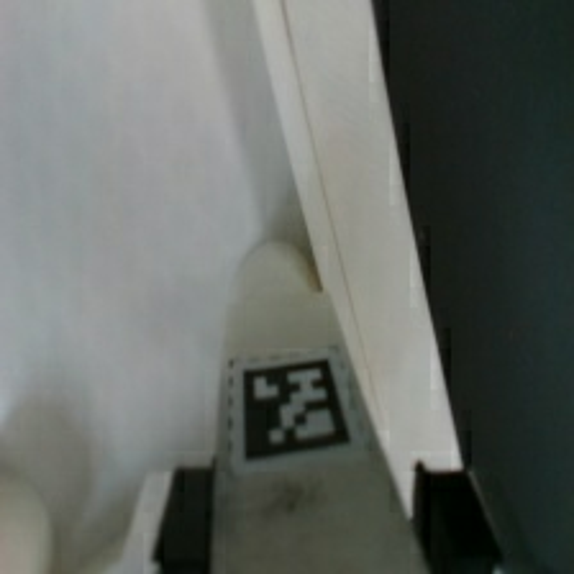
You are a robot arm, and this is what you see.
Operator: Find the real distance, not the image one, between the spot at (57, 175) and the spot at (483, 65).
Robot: 5.6 inches
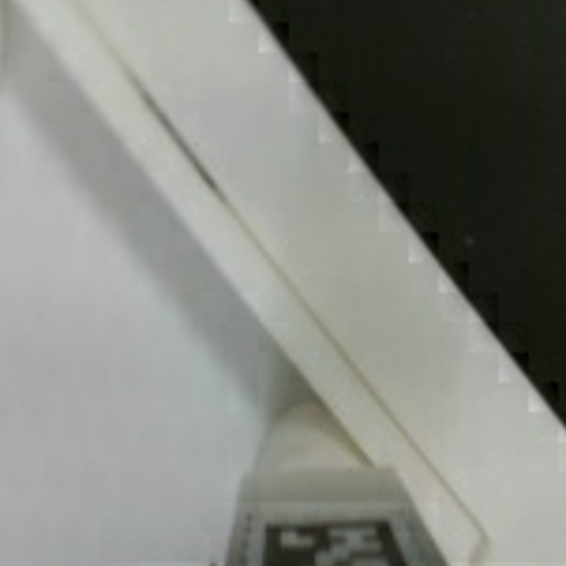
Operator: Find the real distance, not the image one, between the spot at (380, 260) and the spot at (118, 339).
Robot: 2.7 inches
